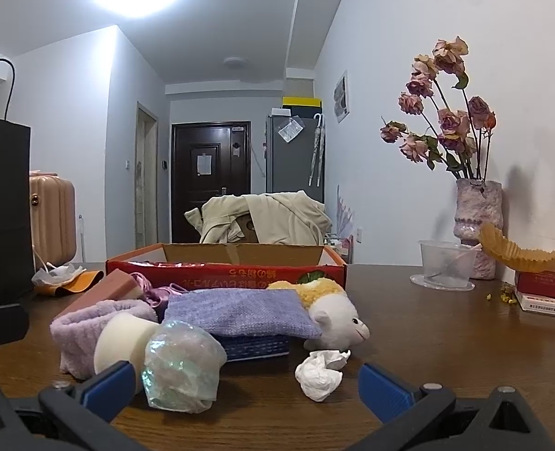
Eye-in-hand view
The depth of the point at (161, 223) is 448cm.
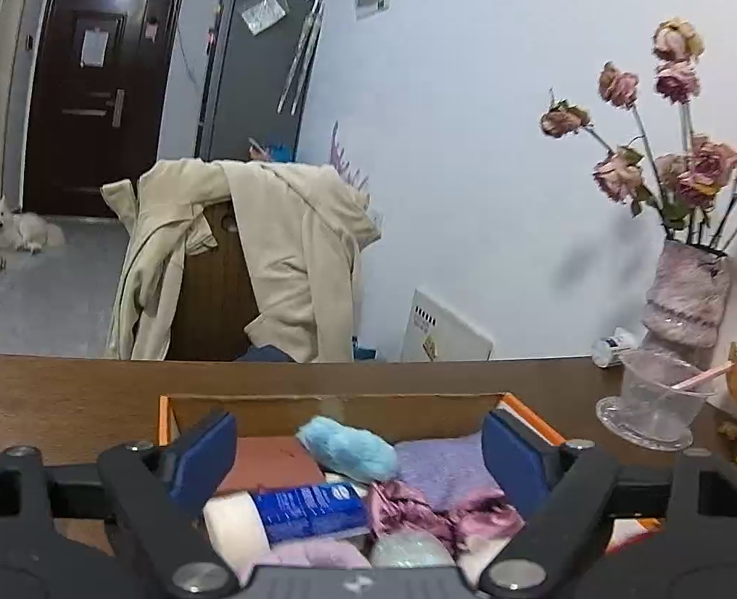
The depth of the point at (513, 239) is 128cm.
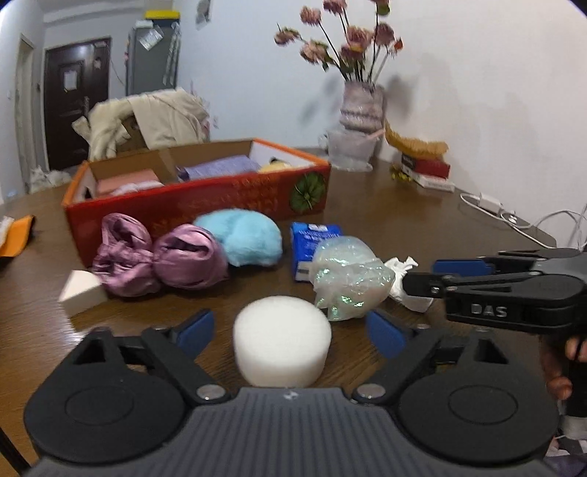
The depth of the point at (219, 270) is 21cm.
